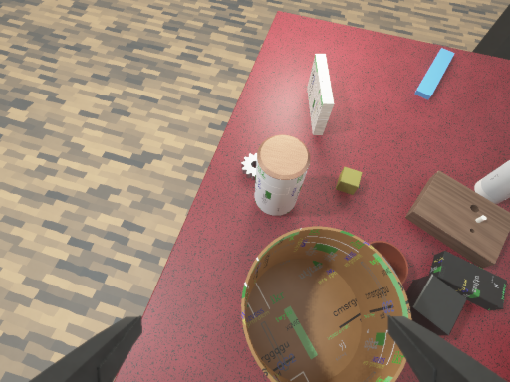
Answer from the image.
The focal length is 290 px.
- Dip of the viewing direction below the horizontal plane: 63 degrees
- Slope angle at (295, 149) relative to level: 0 degrees
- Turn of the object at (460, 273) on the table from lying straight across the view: 29 degrees
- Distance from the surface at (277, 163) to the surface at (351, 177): 15.9 cm
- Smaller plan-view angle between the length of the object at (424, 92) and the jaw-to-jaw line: 56 degrees
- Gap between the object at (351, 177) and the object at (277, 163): 6.6 cm
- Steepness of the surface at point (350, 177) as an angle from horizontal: 1 degree
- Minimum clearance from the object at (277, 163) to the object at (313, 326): 6.3 cm
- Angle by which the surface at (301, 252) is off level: 89 degrees
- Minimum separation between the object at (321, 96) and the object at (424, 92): 19.4 cm
